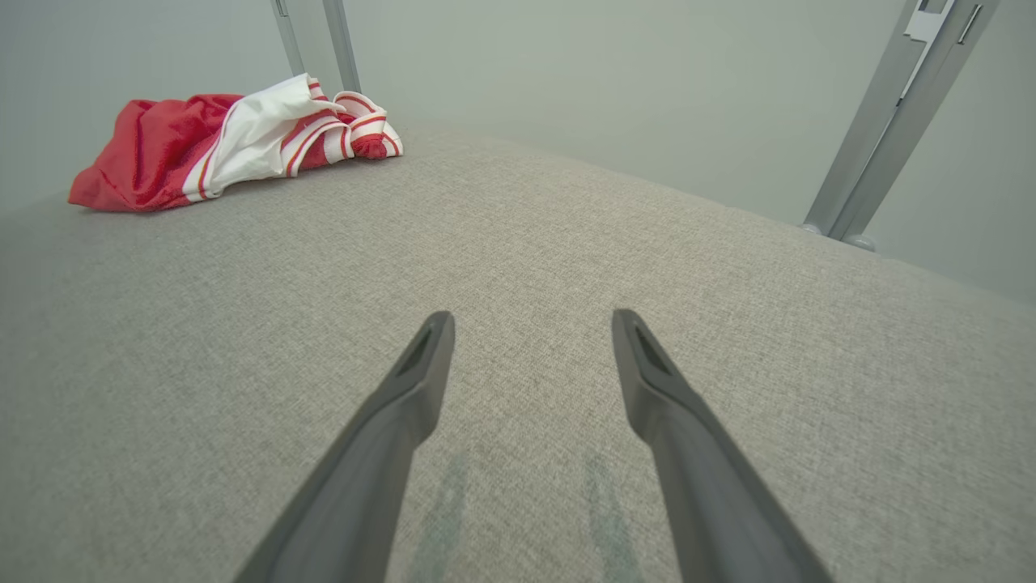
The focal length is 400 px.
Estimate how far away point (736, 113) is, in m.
0.48
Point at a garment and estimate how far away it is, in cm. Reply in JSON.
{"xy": [161, 146], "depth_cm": 27.7}
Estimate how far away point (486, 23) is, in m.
0.60
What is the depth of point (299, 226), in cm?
24.8
